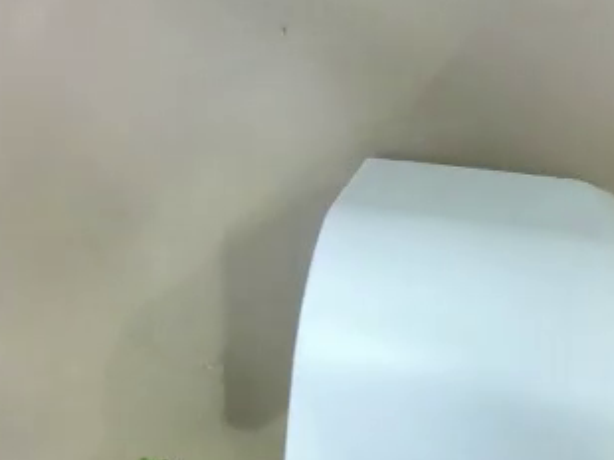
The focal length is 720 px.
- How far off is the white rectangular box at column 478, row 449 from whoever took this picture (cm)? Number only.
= 8.1
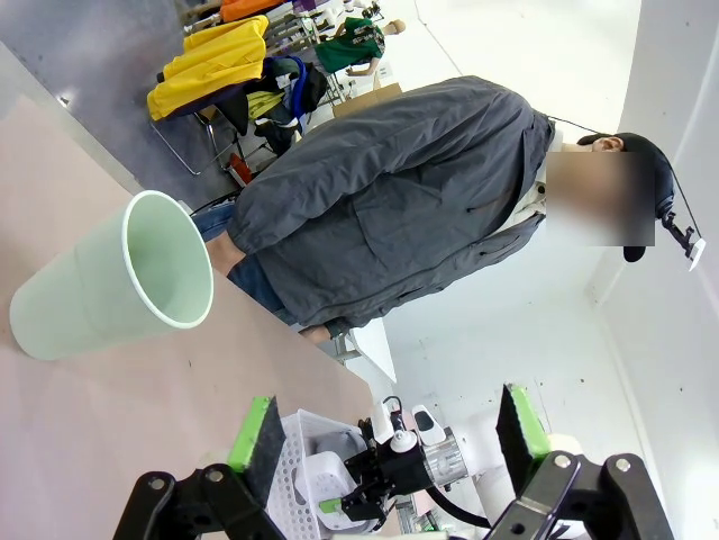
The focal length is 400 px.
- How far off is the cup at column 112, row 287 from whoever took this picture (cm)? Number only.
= 19.1
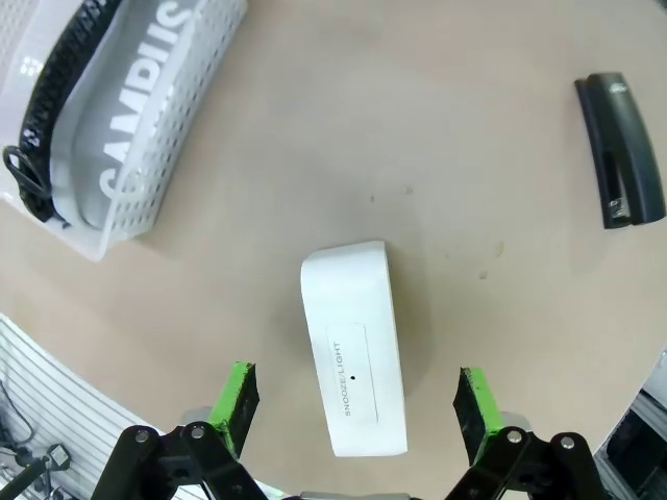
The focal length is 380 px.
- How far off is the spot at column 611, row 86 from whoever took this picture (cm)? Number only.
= 17.6
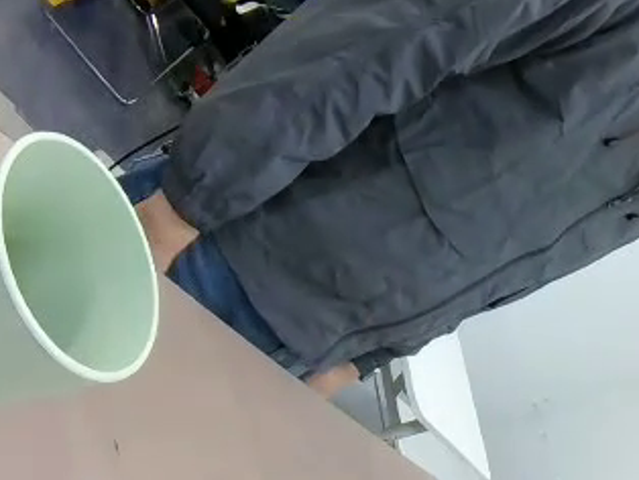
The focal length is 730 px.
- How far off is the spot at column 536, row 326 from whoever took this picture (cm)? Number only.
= 339.6
